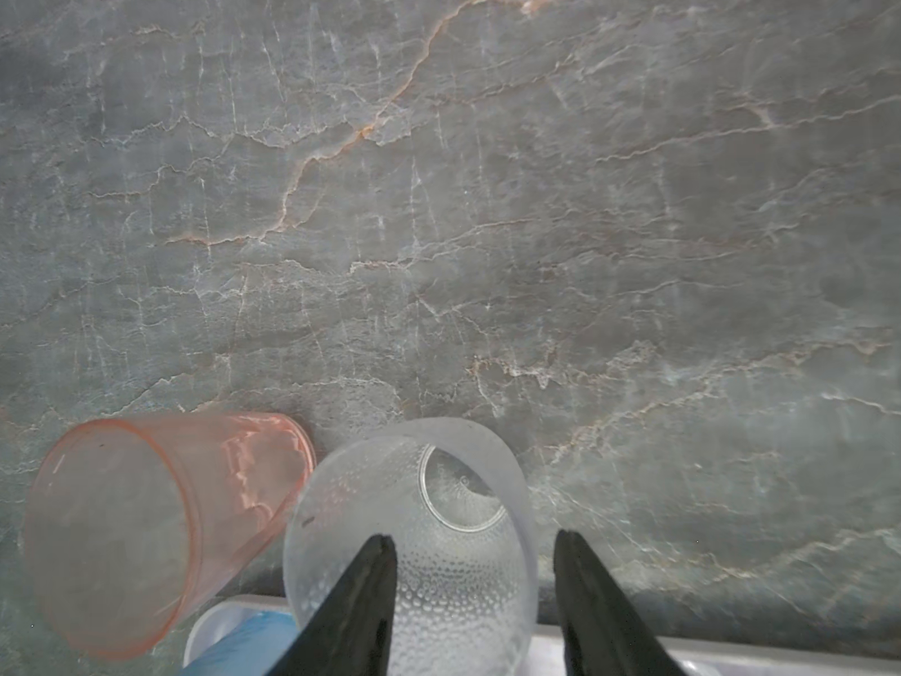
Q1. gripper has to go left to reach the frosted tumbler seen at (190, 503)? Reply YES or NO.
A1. YES

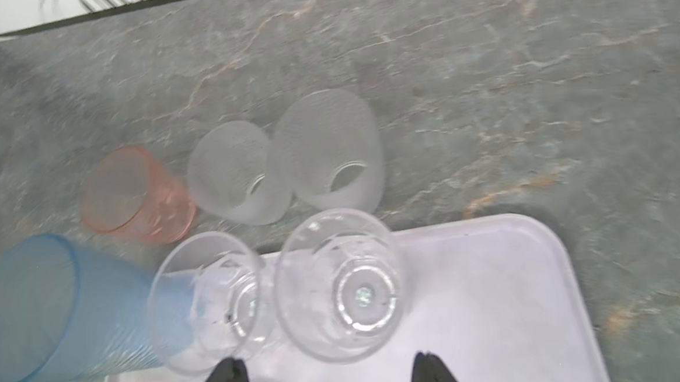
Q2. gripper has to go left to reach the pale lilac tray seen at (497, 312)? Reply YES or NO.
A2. NO

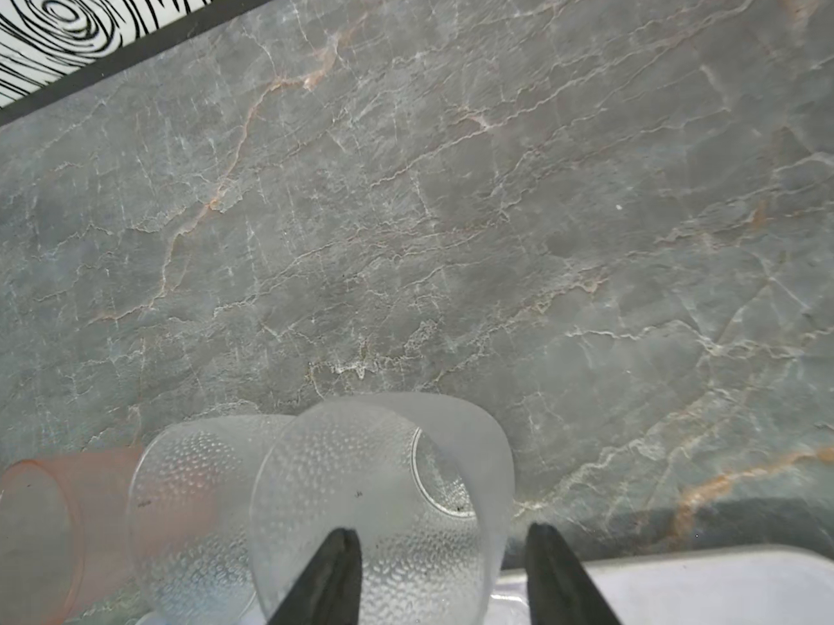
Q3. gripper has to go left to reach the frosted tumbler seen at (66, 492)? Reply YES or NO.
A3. YES

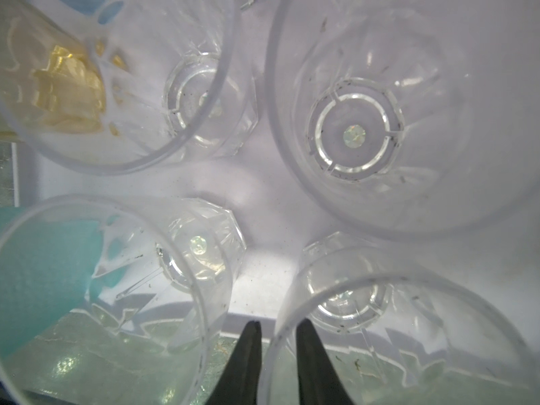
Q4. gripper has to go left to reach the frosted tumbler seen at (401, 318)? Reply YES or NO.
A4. NO

